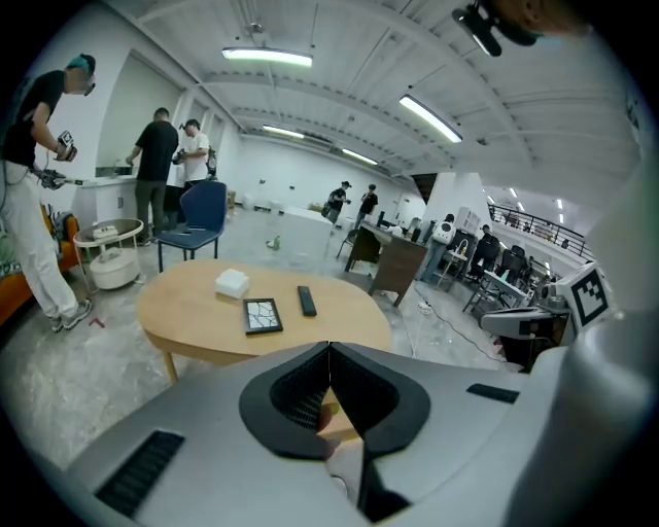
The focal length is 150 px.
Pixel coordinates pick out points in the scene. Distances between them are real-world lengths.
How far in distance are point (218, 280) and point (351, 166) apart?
5.689 metres

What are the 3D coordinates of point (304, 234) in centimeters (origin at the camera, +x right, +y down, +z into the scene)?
(-36.2, -44.5, 225.2)

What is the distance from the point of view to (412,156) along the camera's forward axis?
11.414ft

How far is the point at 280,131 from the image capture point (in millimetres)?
3534

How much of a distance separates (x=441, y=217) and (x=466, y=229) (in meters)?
0.775

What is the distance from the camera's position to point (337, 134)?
11.355 ft

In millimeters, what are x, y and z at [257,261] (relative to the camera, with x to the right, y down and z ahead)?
(-856, -25, 1772)

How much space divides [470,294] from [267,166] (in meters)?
6.397

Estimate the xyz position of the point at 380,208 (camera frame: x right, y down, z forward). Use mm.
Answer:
(1845, -1986, 5169)

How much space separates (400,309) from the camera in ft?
5.316

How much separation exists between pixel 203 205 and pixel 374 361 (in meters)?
1.457

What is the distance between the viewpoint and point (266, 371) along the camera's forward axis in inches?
2.53

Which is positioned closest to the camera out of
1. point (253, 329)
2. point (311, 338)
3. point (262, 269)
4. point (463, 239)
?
point (253, 329)

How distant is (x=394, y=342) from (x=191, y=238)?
1.719m

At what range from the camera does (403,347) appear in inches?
42.67

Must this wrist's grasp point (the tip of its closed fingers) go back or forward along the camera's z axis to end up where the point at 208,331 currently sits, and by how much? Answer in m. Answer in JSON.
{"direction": "forward", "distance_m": 0.235}

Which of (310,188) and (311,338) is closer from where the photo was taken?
(311,338)

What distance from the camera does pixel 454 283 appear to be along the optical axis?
259.0cm

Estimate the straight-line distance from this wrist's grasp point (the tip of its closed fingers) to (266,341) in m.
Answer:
0.375

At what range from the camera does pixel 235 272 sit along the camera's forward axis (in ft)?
1.694

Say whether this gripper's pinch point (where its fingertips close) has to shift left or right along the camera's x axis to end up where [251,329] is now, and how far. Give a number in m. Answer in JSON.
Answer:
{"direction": "left", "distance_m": 0.227}

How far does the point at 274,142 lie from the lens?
164.50 inches

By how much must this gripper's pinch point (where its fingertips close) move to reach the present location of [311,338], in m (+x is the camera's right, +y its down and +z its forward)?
(-0.061, 0.178, 0.341)

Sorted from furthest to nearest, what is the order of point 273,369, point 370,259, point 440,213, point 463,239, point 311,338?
1. point 440,213
2. point 463,239
3. point 370,259
4. point 311,338
5. point 273,369

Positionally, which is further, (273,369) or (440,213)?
(440,213)

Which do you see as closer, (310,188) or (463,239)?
(463,239)

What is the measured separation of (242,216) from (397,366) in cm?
447.8
